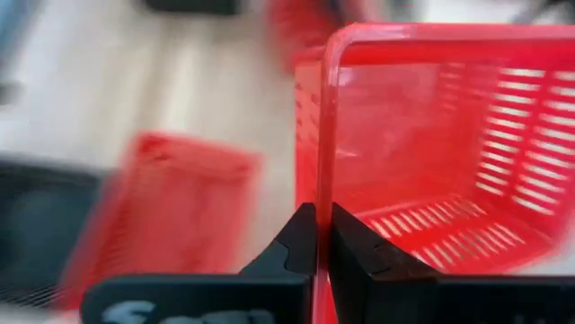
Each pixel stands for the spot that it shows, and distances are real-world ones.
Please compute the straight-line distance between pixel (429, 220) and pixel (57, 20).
Roughly 46.6 cm.
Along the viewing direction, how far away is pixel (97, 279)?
Roughly 24.4 cm.
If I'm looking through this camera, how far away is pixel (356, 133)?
Roughly 15.0 cm.
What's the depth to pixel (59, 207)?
Roughly 28.3 cm.
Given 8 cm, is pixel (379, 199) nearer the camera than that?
No.
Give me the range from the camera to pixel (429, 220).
Roughly 16.4 cm.
